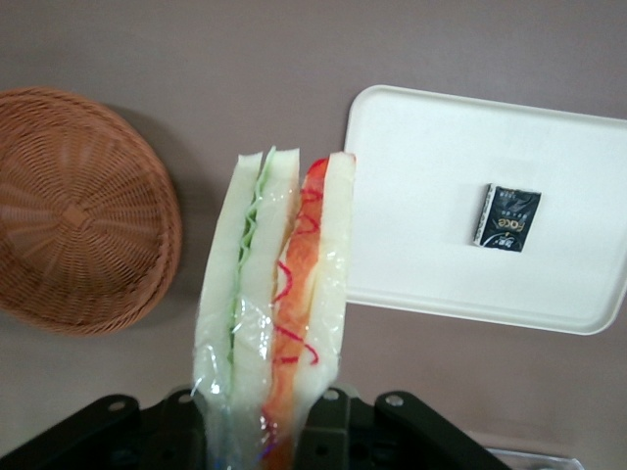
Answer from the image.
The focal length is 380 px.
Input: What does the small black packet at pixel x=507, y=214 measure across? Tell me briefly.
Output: It measures about 5.5 centimeters.
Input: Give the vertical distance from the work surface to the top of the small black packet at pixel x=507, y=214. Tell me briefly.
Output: Its top is 3.2 centimeters up.
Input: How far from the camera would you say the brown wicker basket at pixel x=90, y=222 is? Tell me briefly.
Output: 47.8 centimeters or so.
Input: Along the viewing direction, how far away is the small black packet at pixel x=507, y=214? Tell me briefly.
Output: That's 43.6 centimeters.
